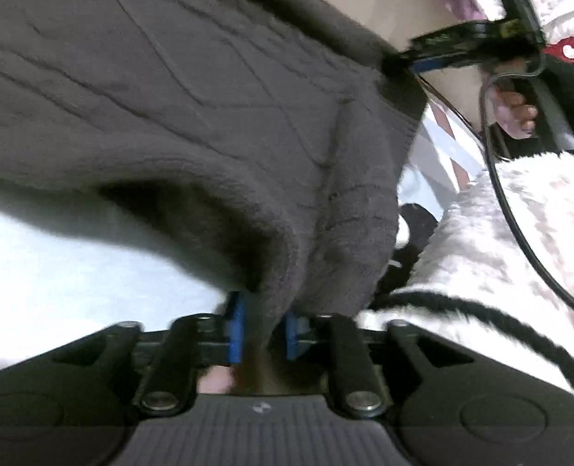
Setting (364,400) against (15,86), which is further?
(15,86)

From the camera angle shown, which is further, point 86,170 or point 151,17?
point 151,17

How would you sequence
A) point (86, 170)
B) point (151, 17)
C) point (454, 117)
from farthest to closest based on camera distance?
point (454, 117)
point (151, 17)
point (86, 170)

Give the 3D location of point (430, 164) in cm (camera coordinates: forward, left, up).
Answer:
(42.0, -19.0, 8.8)

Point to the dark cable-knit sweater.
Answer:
(145, 87)

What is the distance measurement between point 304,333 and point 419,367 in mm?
40

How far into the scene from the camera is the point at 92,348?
0.257 ft

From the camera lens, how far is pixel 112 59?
139 mm

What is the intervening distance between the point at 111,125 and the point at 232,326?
10.0 centimetres

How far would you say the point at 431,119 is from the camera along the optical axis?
0.494 m

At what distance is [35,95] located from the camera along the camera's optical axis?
0.110 meters

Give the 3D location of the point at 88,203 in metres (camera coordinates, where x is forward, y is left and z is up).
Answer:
(0.132, 0.086, 0.013)

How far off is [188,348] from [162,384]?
1.6 centimetres

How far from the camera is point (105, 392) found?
2.31 inches

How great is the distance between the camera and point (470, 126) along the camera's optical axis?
25.22 inches

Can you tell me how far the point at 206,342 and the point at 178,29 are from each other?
0.592 ft

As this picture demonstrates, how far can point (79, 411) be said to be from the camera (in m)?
0.051

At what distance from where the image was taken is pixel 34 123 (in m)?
0.107
